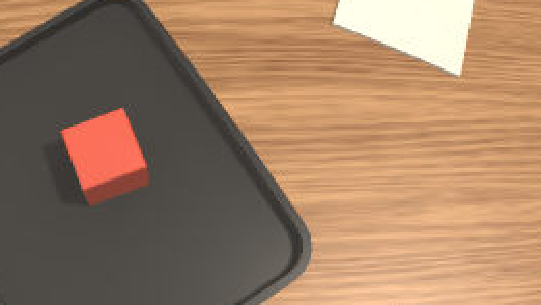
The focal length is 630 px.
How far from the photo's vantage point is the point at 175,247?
0.28 m

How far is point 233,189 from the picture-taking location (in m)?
0.30

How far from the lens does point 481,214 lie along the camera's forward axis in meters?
0.32

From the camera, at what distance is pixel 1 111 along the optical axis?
29.0 centimetres

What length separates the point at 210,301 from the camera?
278 millimetres

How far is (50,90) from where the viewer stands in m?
0.30

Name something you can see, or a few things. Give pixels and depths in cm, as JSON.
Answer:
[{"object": "block", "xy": [106, 156], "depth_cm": 26.1}, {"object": "tray", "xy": [125, 250], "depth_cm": 27.9}]

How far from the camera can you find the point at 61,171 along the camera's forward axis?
0.29 metres
